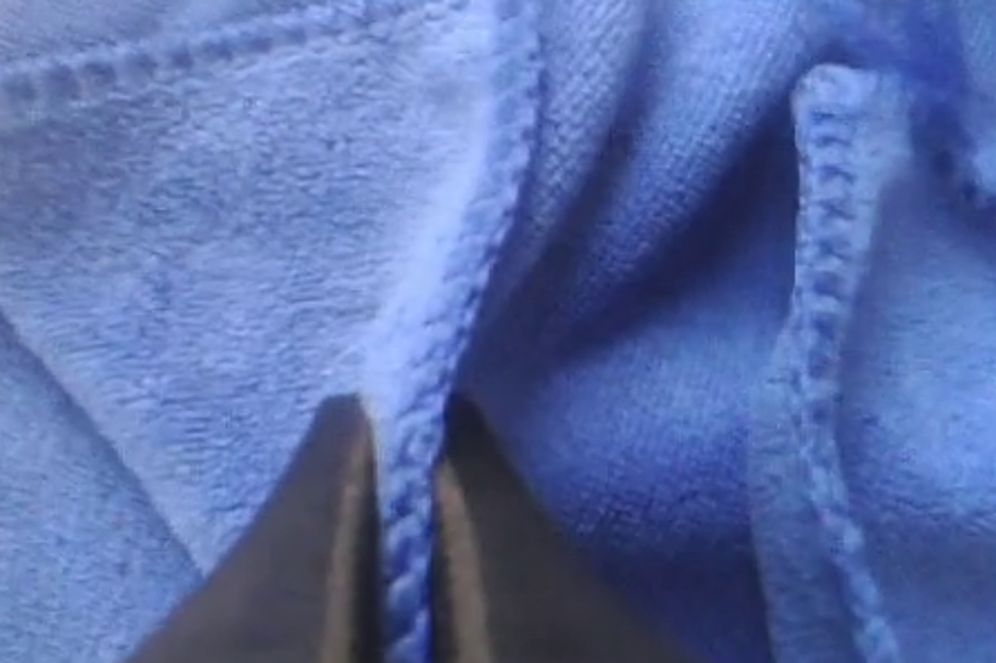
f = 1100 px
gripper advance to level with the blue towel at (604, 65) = 16 millimeters
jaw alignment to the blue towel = right: 23 millimeters and up: 42 millimeters
